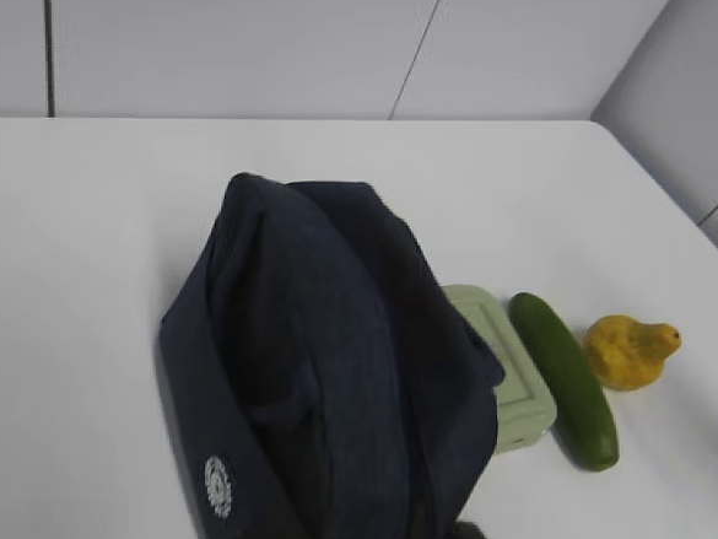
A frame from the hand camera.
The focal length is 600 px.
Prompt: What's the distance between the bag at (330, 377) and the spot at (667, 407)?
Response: 41.2 cm.

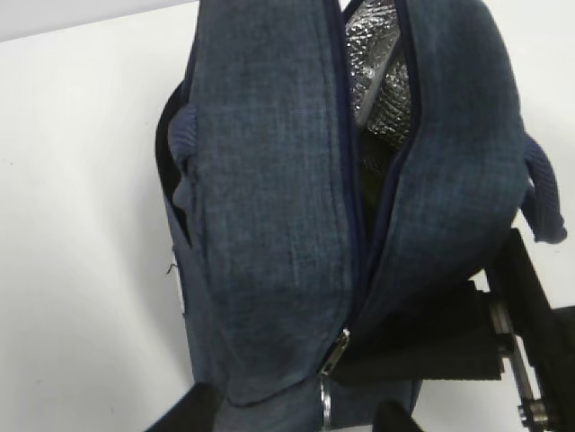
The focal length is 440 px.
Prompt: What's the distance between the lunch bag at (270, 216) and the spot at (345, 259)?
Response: 2.5 cm.

